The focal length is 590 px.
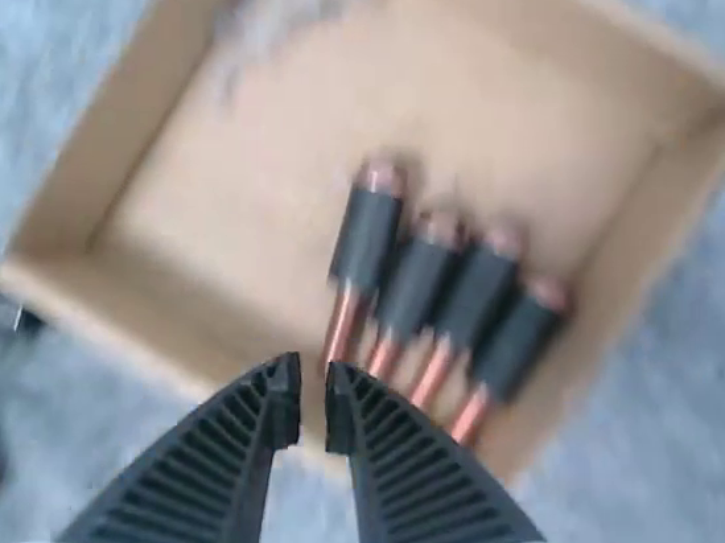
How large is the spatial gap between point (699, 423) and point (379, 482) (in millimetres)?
161

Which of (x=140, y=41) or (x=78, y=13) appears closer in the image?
(x=140, y=41)

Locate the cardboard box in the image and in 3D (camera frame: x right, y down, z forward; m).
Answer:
[478,91], at (0.044, -0.067, 0.224)

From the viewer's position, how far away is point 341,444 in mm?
119

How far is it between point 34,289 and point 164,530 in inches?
4.93

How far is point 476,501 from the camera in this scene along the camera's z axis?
90mm

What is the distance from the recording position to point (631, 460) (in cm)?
20.4

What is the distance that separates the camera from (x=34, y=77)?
0.23m

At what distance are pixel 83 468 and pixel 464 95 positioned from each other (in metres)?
0.19

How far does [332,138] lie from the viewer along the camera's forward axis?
0.739 ft

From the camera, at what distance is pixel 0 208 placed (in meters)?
0.23

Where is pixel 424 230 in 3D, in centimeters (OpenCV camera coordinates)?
(2.1, -1.4, 19.9)

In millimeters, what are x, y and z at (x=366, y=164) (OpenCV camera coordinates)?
(1, -40, 221)

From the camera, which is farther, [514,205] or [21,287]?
[514,205]

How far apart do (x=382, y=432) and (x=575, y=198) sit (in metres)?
0.15

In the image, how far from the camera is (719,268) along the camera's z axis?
0.21 metres

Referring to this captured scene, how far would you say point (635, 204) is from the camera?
0.692 feet
